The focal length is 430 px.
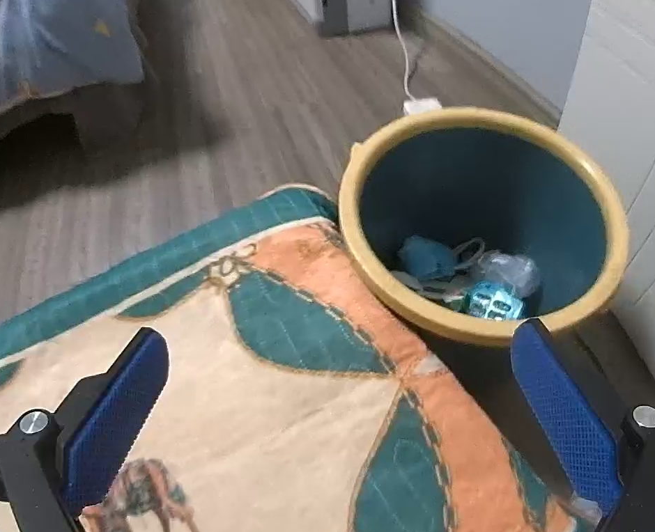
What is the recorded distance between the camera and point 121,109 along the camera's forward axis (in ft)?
2.704

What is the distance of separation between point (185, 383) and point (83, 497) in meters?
0.247

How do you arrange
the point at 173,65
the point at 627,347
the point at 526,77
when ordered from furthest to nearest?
1. the point at 173,65
2. the point at 526,77
3. the point at 627,347

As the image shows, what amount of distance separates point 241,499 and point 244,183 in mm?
594

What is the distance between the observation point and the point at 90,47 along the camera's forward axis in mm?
634

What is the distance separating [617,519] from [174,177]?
2.738 ft

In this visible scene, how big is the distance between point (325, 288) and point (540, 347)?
0.789 feet

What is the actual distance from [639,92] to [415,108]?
48.8 centimetres

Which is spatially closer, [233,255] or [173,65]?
[233,255]

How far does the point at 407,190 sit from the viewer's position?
44.3cm

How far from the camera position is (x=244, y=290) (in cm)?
33.1

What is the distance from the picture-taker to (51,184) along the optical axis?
2.649 feet

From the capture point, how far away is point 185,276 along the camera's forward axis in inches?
13.35

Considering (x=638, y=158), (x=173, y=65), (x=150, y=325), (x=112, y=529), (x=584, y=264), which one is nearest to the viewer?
(x=112, y=529)

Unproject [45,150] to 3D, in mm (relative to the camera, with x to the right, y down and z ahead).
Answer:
(-718, -267, 886)

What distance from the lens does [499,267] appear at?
1.546ft

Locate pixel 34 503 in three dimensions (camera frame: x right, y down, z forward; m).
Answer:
(-0.047, 0.040, 0.049)

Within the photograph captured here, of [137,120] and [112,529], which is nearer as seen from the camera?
[112,529]

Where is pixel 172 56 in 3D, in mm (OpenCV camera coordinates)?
(-469, -607, 1101)

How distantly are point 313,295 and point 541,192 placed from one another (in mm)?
276

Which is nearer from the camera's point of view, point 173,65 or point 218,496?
point 218,496

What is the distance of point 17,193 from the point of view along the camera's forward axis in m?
0.804

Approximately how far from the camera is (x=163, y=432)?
0.919ft
